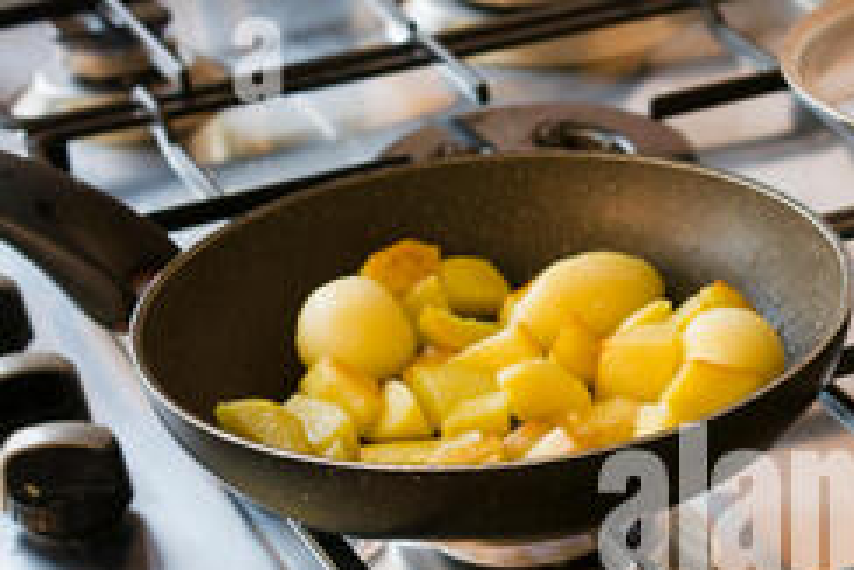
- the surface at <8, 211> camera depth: 1189mm.
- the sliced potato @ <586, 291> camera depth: 1177mm.
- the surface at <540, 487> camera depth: 1043mm.
